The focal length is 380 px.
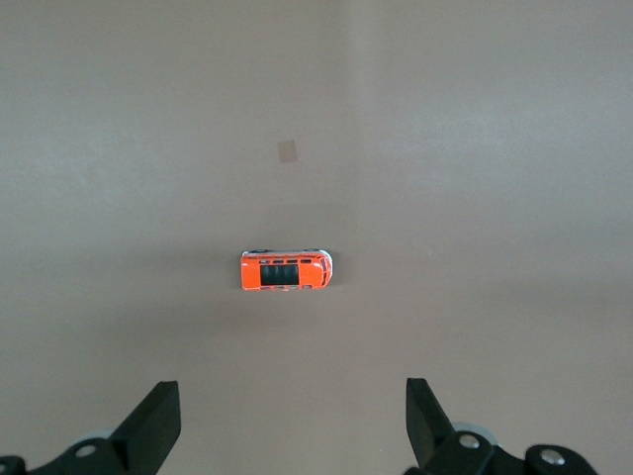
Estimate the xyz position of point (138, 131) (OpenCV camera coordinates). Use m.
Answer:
(-0.247, -0.151, 0.521)

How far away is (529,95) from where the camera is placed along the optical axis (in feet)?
1.654

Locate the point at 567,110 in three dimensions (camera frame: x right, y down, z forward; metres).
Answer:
(0.330, -0.175, 0.506)

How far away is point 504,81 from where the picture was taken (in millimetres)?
502

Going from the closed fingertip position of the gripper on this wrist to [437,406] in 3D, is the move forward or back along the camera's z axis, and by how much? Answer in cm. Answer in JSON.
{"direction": "back", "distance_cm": 3.8}

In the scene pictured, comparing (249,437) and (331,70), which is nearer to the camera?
(331,70)

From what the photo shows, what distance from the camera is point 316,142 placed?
51.9cm

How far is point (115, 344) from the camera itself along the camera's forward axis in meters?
0.570

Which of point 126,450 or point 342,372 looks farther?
point 342,372

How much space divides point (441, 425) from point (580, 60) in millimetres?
568

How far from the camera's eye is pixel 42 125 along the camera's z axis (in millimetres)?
522

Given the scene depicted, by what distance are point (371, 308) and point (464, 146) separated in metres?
0.258

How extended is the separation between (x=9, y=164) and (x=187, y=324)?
1.089ft

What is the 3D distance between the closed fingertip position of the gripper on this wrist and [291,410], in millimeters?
463

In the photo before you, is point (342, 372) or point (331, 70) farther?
point (342, 372)

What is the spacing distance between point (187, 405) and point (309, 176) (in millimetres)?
393

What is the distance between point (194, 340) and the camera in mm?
567

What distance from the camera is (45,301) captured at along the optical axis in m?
0.561

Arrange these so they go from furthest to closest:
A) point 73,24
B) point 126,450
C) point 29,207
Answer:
point 29,207 > point 73,24 > point 126,450

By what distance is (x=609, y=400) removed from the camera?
0.571m

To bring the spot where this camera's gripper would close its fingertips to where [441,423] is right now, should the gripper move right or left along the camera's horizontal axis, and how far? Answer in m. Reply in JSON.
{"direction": "right", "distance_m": 0.047}

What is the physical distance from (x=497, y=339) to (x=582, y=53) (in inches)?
15.82

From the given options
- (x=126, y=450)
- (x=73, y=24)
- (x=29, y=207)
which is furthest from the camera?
(x=29, y=207)

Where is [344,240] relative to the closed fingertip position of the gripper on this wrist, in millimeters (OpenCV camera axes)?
(46, -63, 376)

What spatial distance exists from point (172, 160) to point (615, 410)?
746 mm

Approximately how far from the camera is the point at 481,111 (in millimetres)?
509

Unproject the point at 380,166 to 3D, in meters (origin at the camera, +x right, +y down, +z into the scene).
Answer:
(0.083, -0.102, 0.523)
